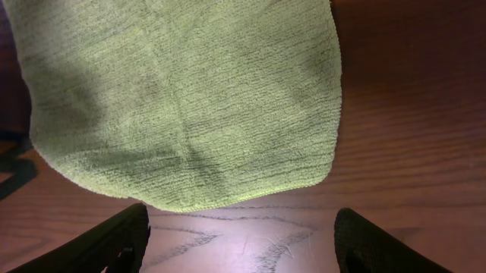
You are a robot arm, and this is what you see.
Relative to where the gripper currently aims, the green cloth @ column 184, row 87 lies 5.0 cm to the left and 1.9 cm up.
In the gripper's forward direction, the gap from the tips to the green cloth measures 14.4 cm.
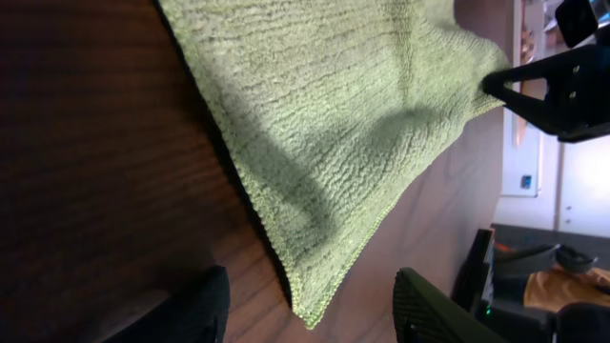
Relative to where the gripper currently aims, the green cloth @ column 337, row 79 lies 1.4 cm to the right and 4.9 cm up.
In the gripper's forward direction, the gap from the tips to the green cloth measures 6.8 cm.
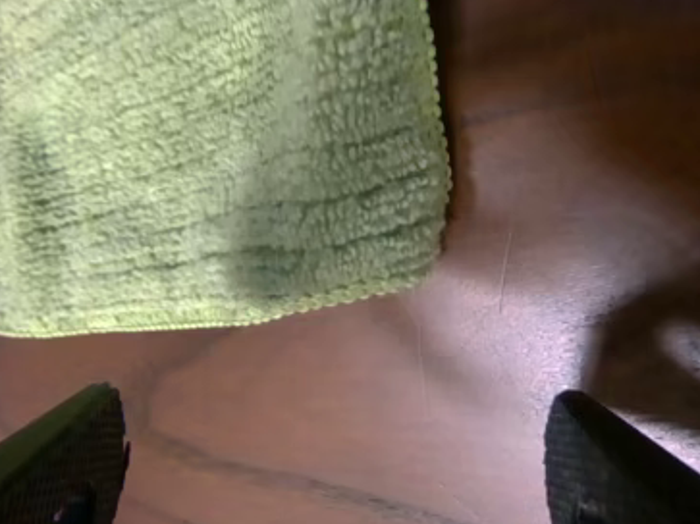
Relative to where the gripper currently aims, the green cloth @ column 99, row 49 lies 5.0 cm to the left and 4.6 cm up.
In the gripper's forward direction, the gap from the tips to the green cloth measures 6.4 cm.
